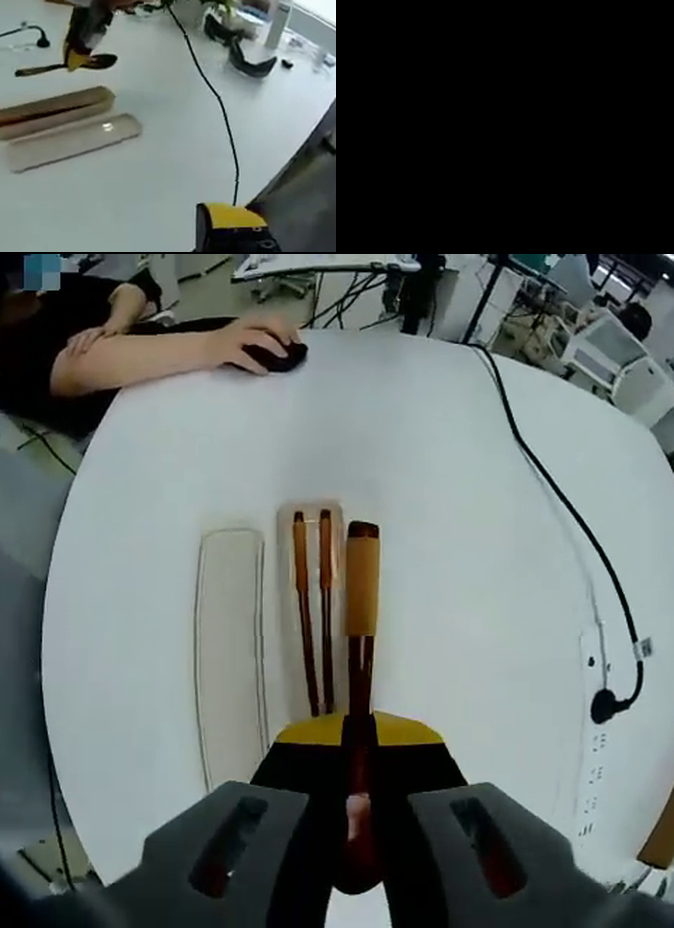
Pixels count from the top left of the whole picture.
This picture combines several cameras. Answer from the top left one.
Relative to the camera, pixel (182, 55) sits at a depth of 847 mm.
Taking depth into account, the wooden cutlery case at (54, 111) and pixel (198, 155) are 267 mm apart.
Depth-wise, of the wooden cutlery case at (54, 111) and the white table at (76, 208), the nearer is the white table.
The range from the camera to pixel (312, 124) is 738 mm.
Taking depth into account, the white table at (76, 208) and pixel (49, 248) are 71 mm apart.
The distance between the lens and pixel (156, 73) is 696 mm.
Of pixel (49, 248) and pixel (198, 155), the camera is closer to pixel (49, 248).
